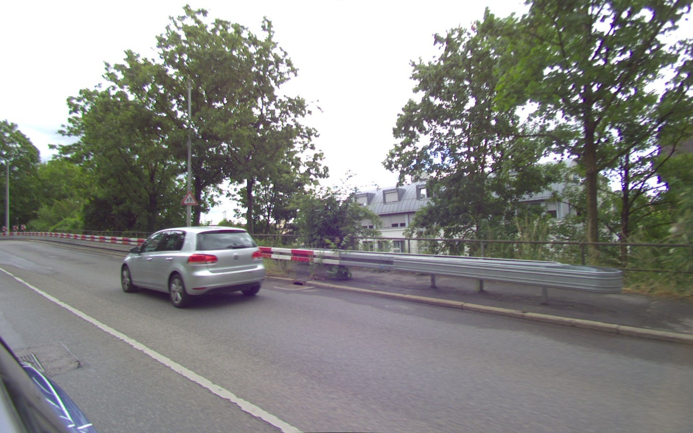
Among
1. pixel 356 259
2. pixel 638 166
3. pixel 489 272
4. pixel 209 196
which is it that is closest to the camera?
pixel 489 272

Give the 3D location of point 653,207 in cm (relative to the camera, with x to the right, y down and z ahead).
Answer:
(1326, -31, 1528)

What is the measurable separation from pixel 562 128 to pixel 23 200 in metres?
67.5

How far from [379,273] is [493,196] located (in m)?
13.7

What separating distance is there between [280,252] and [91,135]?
26568mm

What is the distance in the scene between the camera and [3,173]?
4911cm

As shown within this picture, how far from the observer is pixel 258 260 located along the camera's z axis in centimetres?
573

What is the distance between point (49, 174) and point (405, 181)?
59.8 m

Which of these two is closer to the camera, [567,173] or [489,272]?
[489,272]

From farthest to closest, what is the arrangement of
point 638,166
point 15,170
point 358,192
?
point 15,170, point 638,166, point 358,192

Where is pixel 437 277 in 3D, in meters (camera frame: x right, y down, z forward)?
(2.36, 1.48, 8.81)

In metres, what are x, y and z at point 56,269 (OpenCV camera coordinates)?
(-11.13, 2.06, 14.07)

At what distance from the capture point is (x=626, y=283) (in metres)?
5.29

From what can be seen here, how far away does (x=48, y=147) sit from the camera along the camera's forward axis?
31.4 meters

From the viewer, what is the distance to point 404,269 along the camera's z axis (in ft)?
25.1

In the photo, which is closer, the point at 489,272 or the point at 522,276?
the point at 522,276

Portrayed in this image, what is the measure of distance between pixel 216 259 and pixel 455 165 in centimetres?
1678

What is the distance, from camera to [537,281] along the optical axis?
5931mm

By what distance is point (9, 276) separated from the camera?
1187 cm

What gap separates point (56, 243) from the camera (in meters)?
29.0

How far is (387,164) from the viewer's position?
68.3 feet

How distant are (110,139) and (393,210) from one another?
98.0 feet

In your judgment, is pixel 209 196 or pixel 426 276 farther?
pixel 209 196
